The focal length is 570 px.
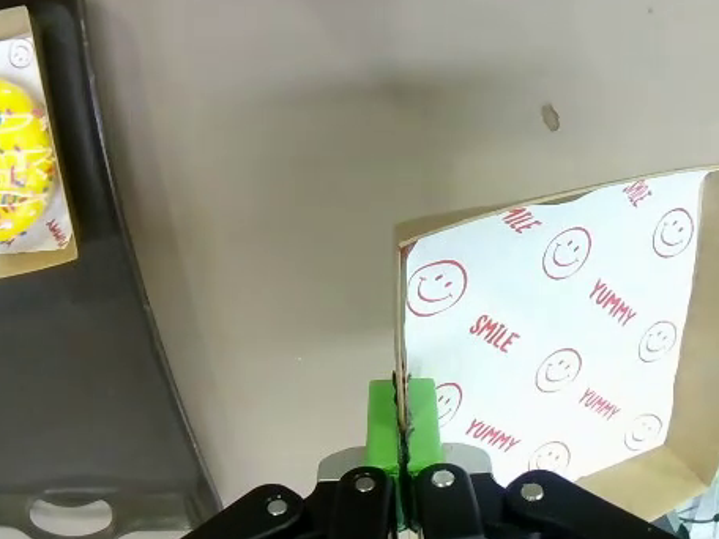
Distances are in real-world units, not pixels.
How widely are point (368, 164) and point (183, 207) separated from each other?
111 mm

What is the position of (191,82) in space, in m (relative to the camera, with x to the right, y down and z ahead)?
(-0.095, -0.103, 0.299)

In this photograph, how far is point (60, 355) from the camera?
35.2 cm

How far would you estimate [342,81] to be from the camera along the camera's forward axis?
12.00 inches

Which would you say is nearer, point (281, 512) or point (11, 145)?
point (281, 512)

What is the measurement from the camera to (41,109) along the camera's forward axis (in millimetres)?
267

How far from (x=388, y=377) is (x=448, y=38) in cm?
21.8

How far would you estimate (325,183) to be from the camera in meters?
0.326

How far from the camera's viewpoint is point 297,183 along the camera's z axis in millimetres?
325

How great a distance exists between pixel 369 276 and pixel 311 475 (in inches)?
6.48

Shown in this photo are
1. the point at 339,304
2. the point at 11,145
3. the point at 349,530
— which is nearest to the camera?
the point at 349,530

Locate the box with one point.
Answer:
(585, 328)

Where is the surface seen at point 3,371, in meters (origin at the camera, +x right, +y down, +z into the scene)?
(-0.258, 0.076, 0.355)

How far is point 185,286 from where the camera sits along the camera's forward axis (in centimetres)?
34.4

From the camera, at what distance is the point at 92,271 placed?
33.3 cm

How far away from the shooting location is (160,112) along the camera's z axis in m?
0.304

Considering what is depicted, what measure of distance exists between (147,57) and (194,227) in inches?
4.08

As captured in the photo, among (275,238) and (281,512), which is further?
(275,238)
